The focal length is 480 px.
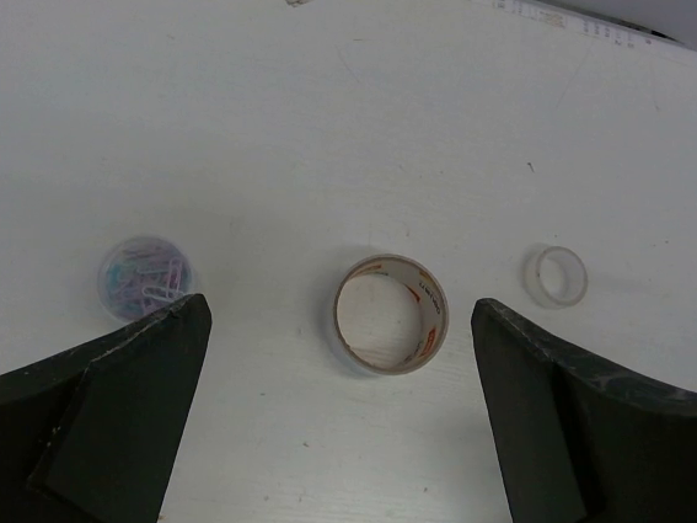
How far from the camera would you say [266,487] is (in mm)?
336

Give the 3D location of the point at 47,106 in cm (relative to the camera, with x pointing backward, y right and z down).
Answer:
(-37.2, -23.4, -12.0)

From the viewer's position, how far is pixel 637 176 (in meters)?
0.46

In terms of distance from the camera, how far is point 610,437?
0.224ft

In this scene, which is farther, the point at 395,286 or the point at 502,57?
the point at 502,57

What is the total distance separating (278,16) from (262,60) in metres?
0.05

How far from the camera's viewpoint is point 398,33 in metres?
0.45

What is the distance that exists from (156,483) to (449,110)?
0.40m

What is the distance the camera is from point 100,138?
1.225 ft

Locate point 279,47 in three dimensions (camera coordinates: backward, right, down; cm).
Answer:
(-42.3, -6.1, -18.9)

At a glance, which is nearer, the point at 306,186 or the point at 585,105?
the point at 306,186

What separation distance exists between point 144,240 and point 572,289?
0.34 metres

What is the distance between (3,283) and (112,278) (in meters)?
0.09

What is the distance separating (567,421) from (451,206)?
346 millimetres

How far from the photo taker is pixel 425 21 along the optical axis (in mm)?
460

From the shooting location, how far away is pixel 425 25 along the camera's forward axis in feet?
1.50

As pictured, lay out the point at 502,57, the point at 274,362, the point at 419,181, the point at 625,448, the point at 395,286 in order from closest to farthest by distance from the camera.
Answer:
the point at 625,448
the point at 274,362
the point at 395,286
the point at 419,181
the point at 502,57

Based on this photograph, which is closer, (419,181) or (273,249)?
(273,249)

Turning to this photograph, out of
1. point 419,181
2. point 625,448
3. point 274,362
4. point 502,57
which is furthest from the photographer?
point 502,57

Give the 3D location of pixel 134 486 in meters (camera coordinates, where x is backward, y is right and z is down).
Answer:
(-0.104, -0.046, 0.048)

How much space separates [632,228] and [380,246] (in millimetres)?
247

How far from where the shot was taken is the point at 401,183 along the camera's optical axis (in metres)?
0.41

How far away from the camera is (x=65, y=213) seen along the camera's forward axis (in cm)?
35.5
